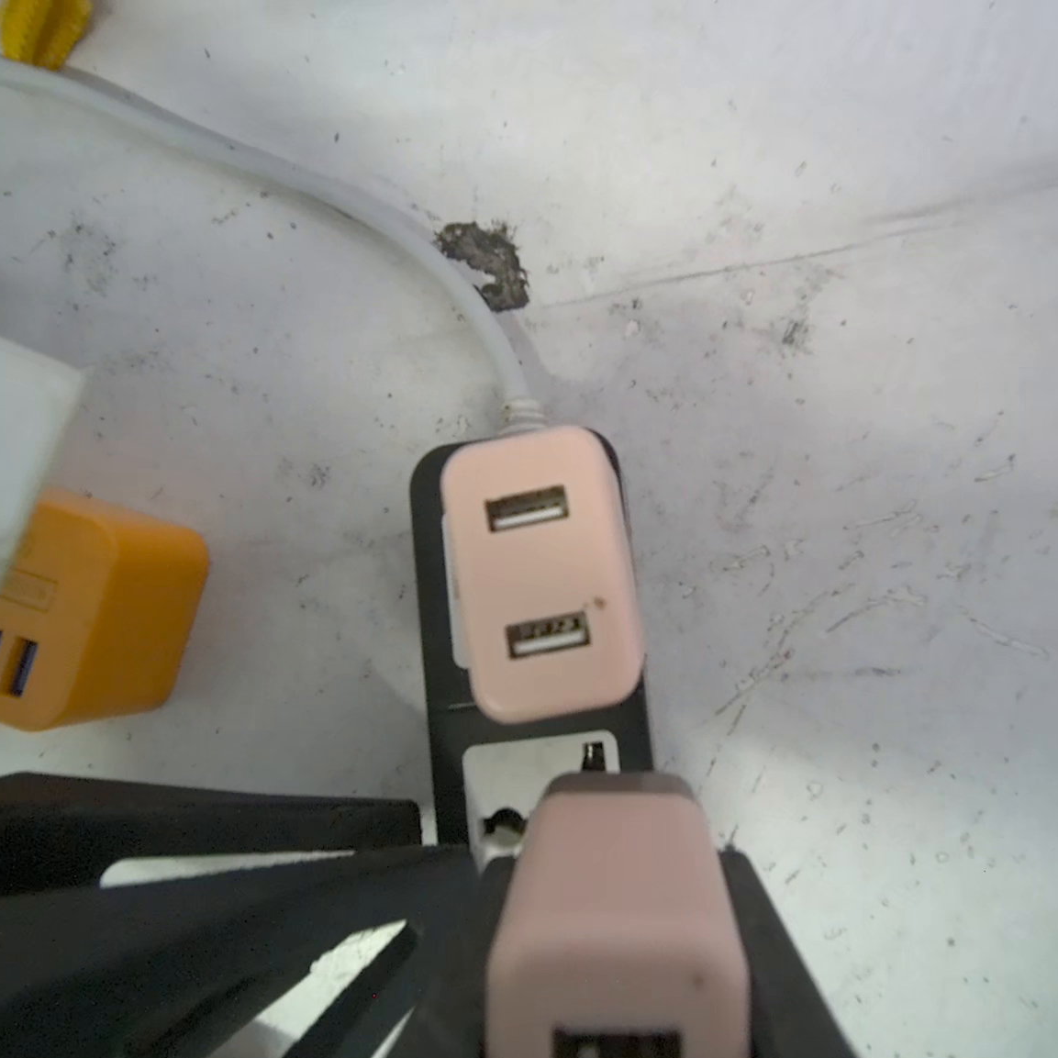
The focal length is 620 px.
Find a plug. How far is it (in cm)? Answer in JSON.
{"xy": [533, 495], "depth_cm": 9.5}
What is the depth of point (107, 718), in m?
0.157
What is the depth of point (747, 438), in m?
0.170
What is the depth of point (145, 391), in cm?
18.1
